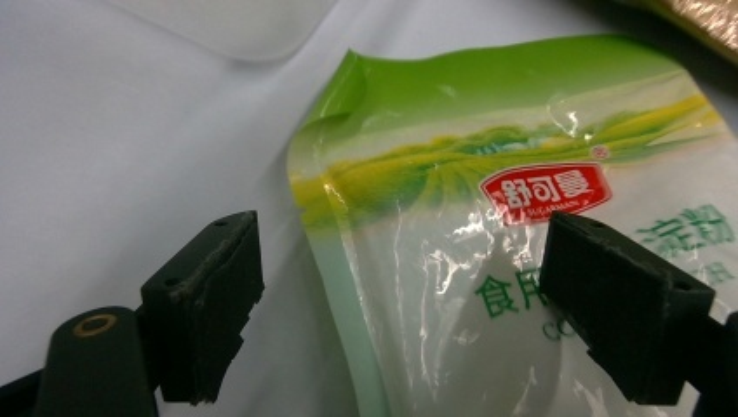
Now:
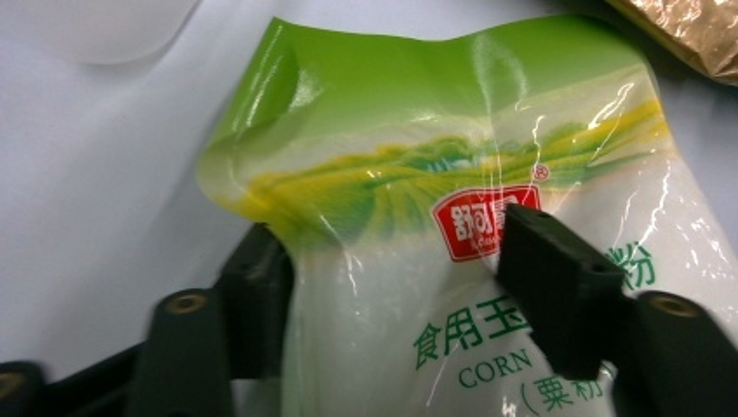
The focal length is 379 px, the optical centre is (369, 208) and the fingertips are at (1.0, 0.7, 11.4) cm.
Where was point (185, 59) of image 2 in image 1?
[308, 61]
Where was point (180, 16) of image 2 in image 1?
[310, 25]
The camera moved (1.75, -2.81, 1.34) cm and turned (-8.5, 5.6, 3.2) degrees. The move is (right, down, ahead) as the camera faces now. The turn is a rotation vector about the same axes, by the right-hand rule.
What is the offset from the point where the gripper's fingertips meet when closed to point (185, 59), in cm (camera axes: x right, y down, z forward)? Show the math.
Same point in image 1: (308, 61)
Lens distortion: small
Corrected for the turn = (308, 61) rotated by (8.5, -5.6, -3.2) degrees = (253, -7)
Shift in x = 253 - 185 = 68 px
Pixels from centre = 253 - 369 = -116 px
Depth = (focal length × move right - pixels from centre × move ahead) / shift = (379 × 1.75 - (-116) × 1.34) / 68 = (663.25 - (-155.44)) / 68 = 818.69 / 68 = 12.0 cm
Right of the camera = (x - centre x) × depth / focal length = (185 - 369) × 12.0 / 379 = -5.8 cm
Down from the camera = (y - centre y) × depth / focal length = (59 - 208) × 12.0 / 379 = -4.7 cm
Offset = (right, down, depth) - fingertips = (-5.8, -4.7, 12.0) - (1.0, 0.7, 11.4) = (-6.8, -5.4, 0.6) cm
Between the fingers? no
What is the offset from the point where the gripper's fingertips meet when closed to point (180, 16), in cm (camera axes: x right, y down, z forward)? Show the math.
Same point in image 1: (310, 25)
Lens distortion: small
Corrected for the turn = (310, 25) rotated by (8.5, -5.6, -3.2) degrees = (251, -50)
Shift in x = 251 - 180 = 71 px
Pixels from centre = 251 - 369 = -118 px
Depth = (focal length × move right - pixels from centre × move ahead) / shift = (379 × 1.75 - (-118) × 1.34) / 71 = (663.25 - (-158.12)) / 71 = 821.37 / 71 = 11.6 cm
Right of the camera = (x - centre x) × depth / focal length = (180 - 369) × 11.6 / 379 = -5.8 cm
Down from the camera = (y - centre y) × depth / focal length = (16 - 208) × 11.6 / 379 = -5.9 cm
Offset = (right, down, depth) - fingertips = (-5.8, -5.9, 11.6) - (1.0, 0.7, 11.4) = (-6.8, -6.6, 0.2) cm
Between the fingers? no
